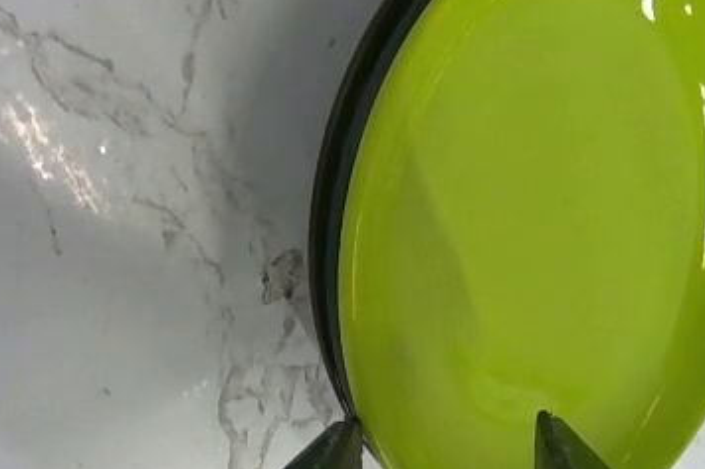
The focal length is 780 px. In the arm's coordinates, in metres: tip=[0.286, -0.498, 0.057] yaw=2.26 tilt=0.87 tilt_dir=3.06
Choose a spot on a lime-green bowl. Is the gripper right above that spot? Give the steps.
Lime-green bowl: pixel (551, 218)
Going straight down, the gripper lands at: (396, 411)
Offset right in the image: about 0.059 m
Offset up in the image: about 0.033 m
Image right, in the arm's axes = (cos(yaw), sin(yaw)) = (cos(2.26), sin(2.26)) = (-0.636, 0.772)
Image up, in the arm's axes = (-sin(yaw), cos(yaw)) = (-0.772, -0.636)
Move = offset right * image right + offset up * image up = 0.059 * (-0.636, 0.772) + 0.033 * (-0.772, -0.636) = (-0.063, 0.025) m
New position = tip + move = (0.286, -0.498) + (-0.063, 0.025) = (0.223, -0.473) m
Length of the move = sqrt((-0.063)^2 + 0.025^2) = 0.068 m
Lined up (within 0.02 m)? 0.068 >= 0.02, so no
